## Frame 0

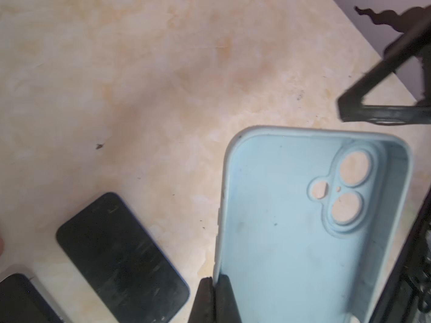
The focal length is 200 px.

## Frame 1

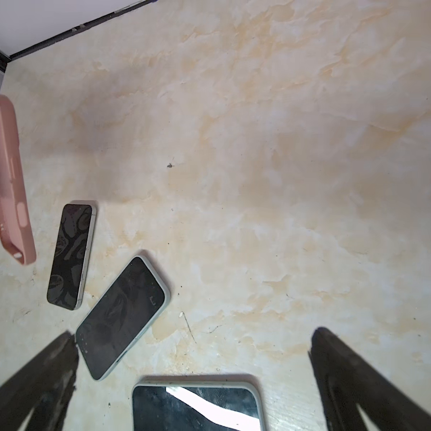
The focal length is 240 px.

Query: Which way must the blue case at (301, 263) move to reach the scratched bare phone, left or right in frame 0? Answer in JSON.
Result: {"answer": "left"}
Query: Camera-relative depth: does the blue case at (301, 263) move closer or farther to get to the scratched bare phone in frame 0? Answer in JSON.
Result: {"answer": "farther"}
